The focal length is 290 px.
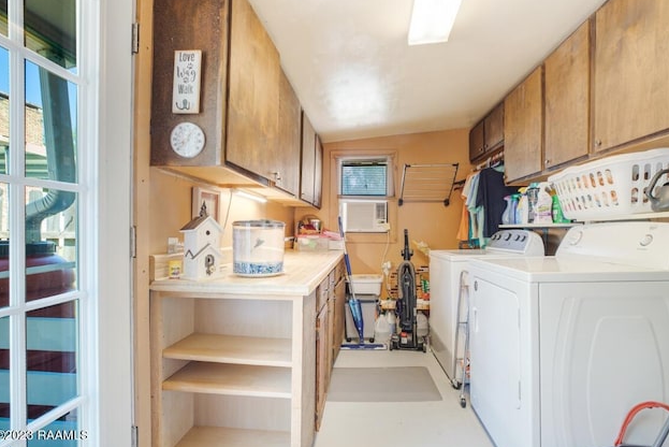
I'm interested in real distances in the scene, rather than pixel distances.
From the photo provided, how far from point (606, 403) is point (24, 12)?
2.38m

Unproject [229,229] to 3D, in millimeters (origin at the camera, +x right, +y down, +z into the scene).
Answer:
(-676, 38, 1891)

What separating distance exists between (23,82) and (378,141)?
10.5 ft

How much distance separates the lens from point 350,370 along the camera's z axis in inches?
97.8

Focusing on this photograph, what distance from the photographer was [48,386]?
0.92 metres

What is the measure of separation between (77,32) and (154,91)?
10.2 inches

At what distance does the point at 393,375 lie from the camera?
240 centimetres

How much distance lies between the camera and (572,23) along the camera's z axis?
165 centimetres

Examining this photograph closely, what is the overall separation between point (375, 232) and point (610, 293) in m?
2.50

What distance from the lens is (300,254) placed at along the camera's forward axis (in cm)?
282

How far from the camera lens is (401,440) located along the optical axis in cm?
165

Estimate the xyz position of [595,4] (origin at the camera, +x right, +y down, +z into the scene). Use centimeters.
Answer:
(133, -112, 150)

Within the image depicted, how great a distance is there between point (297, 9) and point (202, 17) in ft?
1.65

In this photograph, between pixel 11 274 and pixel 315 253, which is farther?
pixel 315 253

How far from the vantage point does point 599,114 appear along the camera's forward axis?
4.95ft

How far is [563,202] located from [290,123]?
1.86m

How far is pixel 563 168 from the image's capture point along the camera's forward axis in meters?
1.85

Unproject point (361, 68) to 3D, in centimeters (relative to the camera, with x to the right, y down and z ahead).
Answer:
(18, -106, 202)

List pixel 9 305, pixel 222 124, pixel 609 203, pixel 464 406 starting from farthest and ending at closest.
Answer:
pixel 464 406, pixel 609 203, pixel 222 124, pixel 9 305

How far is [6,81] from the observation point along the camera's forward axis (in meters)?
0.78

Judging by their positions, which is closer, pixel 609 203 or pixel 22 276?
pixel 22 276

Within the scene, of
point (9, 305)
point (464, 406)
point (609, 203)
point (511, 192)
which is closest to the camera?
point (9, 305)

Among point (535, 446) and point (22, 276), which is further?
point (535, 446)
